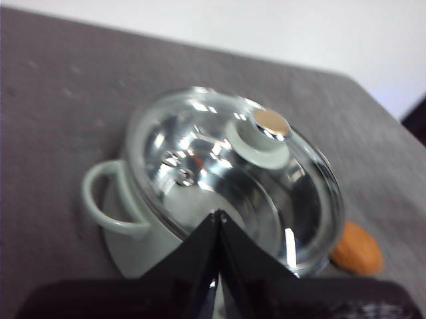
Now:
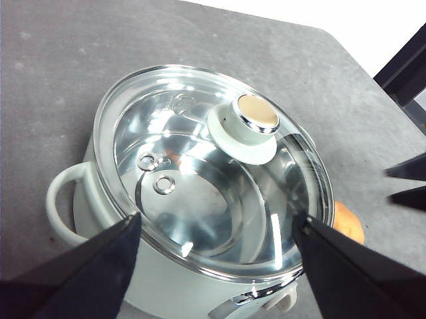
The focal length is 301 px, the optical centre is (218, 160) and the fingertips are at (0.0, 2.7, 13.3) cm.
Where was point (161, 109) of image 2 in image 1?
[186, 128]
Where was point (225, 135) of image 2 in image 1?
[242, 143]
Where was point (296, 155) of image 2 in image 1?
[306, 165]
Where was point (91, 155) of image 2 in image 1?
[123, 155]
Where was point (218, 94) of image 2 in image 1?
[237, 113]
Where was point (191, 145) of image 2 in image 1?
[210, 163]
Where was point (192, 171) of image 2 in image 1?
[210, 188]
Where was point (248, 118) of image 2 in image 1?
[263, 126]
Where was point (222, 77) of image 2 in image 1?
[242, 99]
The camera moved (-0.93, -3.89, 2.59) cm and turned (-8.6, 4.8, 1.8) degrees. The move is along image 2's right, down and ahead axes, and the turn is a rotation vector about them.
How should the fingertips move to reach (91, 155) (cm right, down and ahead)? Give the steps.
In image 1: (123, 155)
Lens distortion: small
With the camera's turn undone = (123, 155) rotated by (8.6, -4.8, -1.8) degrees = (92, 112)
Parallax in y = 112 - 155 = -43 px
Pixels from centre = 112 - 160 = -48 px
Depth = (focal length * move down - pixels from centre * move ahead) / parallax = (301 * (-3.89) - (-48) * 2.59) / (-43) = (-1170.89 - (-124.32)) / (-43) = -1046.57 / (-43) = 24.3 cm
Right of the camera = (x - centre x) * depth / focal length = (91 - 218) * 24.3 / 301 = -10.3 cm
Down from the camera = (y - centre y) * depth / focal length = (155 - 160) * 24.3 / 301 = -0.4 cm
From the fingertips = (right, down, depth) - fingertips = (-10.3, -0.4, 24.3) - (0.0, 2.7, 13.3) = (-10.3, -3.1, 11.0) cm
Would the fingertips close on that exact spot? no
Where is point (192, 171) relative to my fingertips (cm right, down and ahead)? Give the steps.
In image 1: (210, 188)
Lens distortion: small
With the camera's turn undone = (210, 188) rotated by (8.6, -4.8, -1.8) degrees = (185, 143)
Parallax in y = 143 - 171 = -28 px
Pixels from centre = 143 - 160 = -17 px
Depth = (focal length * move down - pixels from centre * move ahead) / parallax = (301 * (-3.89) - (-17) * 2.59) / (-28) = (-1170.89 - (-44.03)) / (-28) = -1126.86 / (-28) = 40.2 cm
Right of the camera ≈ -3.4 cm
Down from the camera ≈ 1.6 cm
From the fingertips = (right, down, depth) - fingertips = (-3.4, 1.6, 40.2) - (0.0, 2.7, 13.3) = (-3.4, -1.1, 26.9) cm
Would the fingertips close on that exact spot? no
